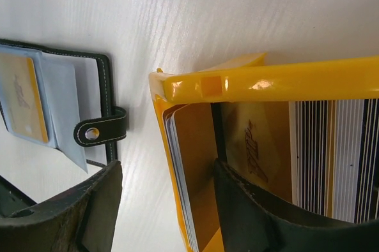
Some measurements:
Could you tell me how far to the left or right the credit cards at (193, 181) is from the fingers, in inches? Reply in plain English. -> The left/right displacement of the credit cards at (193, 181) relative to the tool tip is 0.5 inches to the right.
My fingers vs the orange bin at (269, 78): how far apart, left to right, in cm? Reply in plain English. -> The lateral shift required before the jaws line up with the orange bin at (269, 78) is 3.2 centimetres to the right.
